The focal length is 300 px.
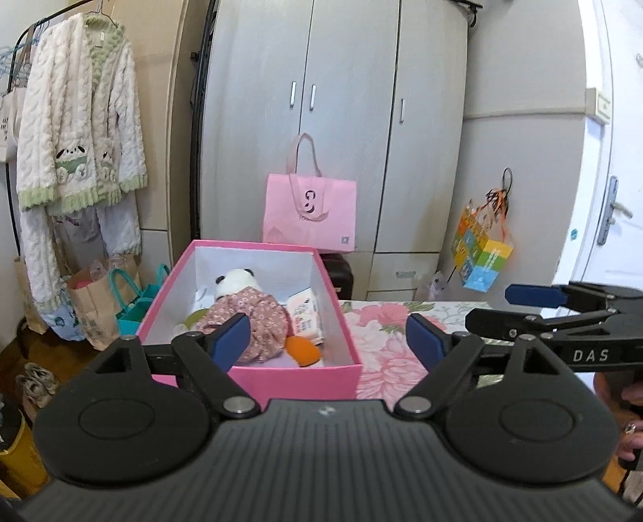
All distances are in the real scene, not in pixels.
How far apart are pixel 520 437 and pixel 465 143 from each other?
138.0 centimetres

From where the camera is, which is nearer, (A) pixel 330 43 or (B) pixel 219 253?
(B) pixel 219 253

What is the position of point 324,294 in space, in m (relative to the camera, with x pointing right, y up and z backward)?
(0.000, -0.063, -0.396)

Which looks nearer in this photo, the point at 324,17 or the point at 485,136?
the point at 324,17

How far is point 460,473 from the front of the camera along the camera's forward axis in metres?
0.038

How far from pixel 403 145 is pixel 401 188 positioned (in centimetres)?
17.3

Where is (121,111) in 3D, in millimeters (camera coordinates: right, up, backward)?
(-720, 482, -799)

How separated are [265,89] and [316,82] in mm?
187

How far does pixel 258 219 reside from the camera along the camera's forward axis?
3.630ft

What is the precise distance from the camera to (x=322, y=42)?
0.917 metres

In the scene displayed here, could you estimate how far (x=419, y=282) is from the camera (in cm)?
136.9

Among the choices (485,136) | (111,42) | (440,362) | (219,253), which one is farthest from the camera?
(485,136)

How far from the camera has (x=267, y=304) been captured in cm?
34.6

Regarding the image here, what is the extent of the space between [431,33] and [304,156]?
2.542 ft

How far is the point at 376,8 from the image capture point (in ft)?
2.916

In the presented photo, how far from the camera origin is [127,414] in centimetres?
4.7

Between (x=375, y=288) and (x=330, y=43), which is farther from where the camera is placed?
(x=375, y=288)

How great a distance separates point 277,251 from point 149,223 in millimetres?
934

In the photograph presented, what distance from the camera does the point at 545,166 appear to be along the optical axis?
2.359 feet

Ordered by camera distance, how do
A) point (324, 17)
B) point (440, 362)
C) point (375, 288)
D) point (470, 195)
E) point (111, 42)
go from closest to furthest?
point (440, 362) → point (111, 42) → point (324, 17) → point (470, 195) → point (375, 288)

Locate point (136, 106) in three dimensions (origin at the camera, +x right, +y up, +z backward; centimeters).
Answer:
(-68.9, 51.6, -84.6)

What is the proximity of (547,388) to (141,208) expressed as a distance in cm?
134.6

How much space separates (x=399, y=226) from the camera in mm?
1242
